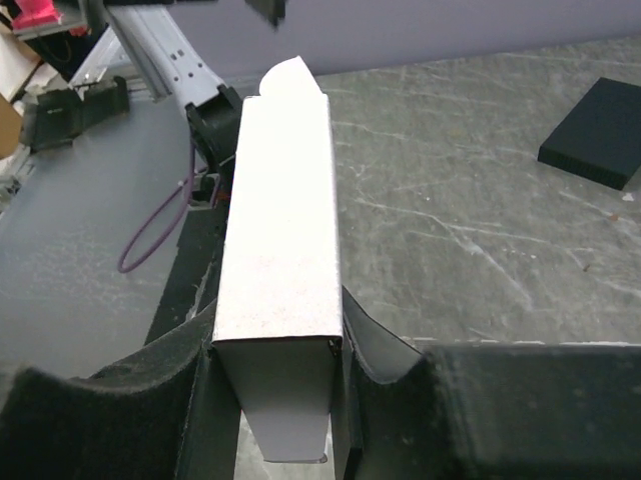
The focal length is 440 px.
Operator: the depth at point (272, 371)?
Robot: 9.7 centimeters
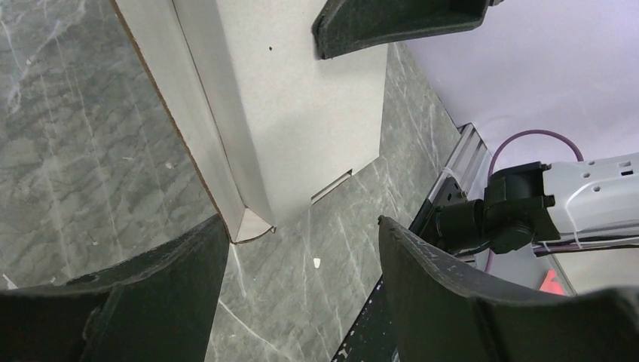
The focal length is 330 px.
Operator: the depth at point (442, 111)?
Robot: 59.5 centimeters
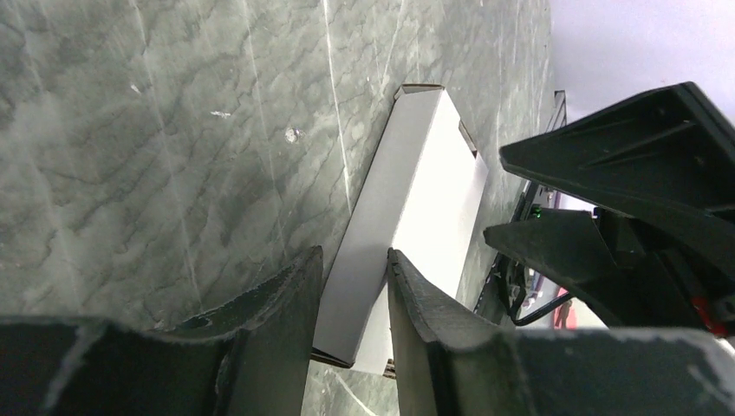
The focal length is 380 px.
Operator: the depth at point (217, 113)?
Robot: 11.4 centimeters
